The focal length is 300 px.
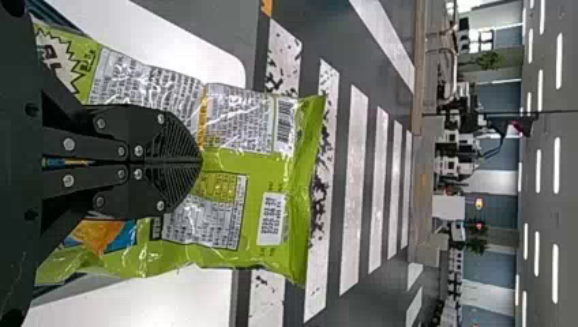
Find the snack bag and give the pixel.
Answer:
(239, 123)

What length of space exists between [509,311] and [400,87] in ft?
39.051

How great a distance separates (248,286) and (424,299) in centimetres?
797.7

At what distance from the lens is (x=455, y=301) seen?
11780 mm

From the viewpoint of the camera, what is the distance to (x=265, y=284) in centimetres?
199.3

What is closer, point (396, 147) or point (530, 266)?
point (396, 147)

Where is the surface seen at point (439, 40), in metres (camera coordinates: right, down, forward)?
(3.221, -2.617, 6.281)

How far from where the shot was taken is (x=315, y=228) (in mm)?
2582

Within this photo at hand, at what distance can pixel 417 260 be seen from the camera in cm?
595.3

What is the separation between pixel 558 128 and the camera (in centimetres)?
657.9

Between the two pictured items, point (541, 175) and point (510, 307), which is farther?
point (510, 307)

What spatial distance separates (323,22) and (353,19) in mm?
765

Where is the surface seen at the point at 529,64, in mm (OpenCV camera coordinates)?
(8350, -3391, 10167)

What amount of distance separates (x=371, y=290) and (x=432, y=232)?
5061mm

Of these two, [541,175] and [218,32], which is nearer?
[218,32]

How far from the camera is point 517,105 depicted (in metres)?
11.764

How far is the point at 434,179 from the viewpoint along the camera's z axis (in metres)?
8.450

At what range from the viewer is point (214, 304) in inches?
23.78
